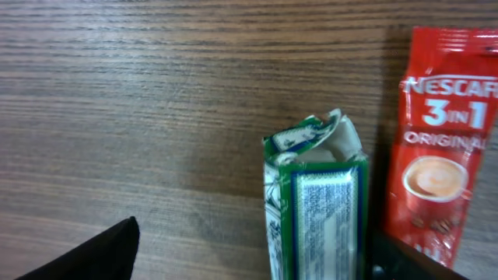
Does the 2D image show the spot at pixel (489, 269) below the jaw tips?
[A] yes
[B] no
A
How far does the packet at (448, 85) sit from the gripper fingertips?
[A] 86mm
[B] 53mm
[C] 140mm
A
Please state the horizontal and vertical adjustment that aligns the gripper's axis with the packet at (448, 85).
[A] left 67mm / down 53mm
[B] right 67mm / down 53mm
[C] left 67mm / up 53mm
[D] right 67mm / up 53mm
D
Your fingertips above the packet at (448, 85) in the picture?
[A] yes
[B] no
B
